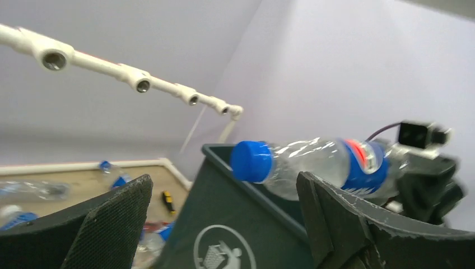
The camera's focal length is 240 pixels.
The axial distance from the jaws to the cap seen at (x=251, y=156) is 1 in.
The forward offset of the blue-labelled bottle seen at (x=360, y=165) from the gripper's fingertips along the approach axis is 2 in.
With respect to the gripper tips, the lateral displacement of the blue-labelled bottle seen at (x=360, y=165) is 5 in right.
